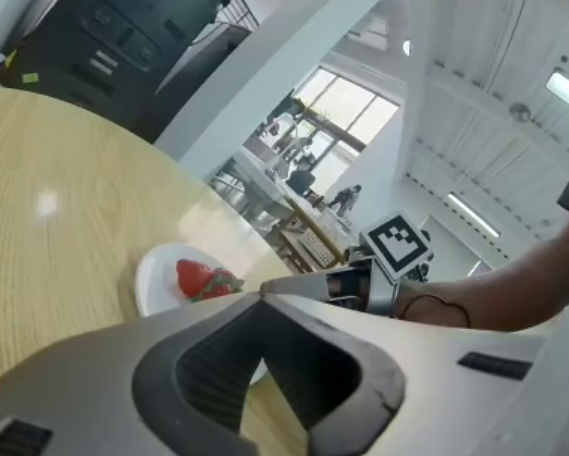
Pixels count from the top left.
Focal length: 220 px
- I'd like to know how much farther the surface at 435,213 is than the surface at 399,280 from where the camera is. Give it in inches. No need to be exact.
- 161 inches
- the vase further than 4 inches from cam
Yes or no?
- I can't spot any vase.
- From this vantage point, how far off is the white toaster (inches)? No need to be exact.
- This image doesn't seem to have a white toaster in it.
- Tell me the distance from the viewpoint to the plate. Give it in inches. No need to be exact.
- 7 inches
